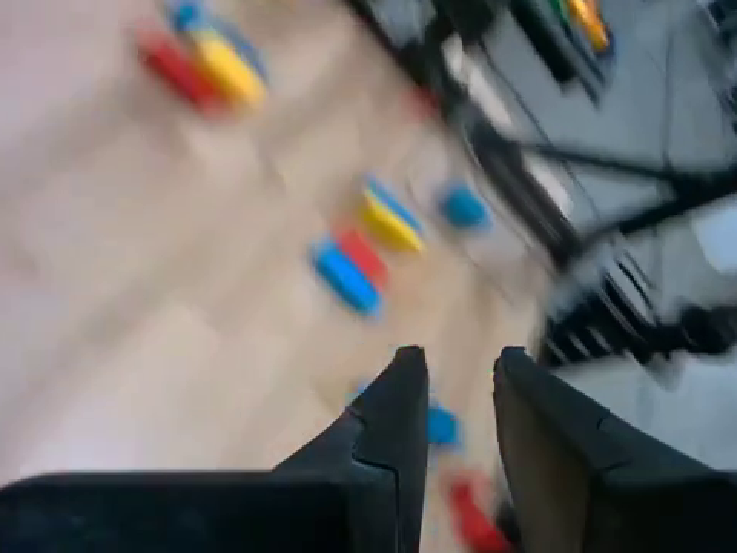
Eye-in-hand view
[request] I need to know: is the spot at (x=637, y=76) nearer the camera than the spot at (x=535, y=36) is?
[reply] no
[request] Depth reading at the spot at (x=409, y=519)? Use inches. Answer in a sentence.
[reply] The estimated depth of the spot at (x=409, y=519) from the camera is 2.5 inches.
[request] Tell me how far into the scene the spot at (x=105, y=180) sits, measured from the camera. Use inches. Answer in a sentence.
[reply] The image puts the spot at (x=105, y=180) at a depth of 14.7 inches.
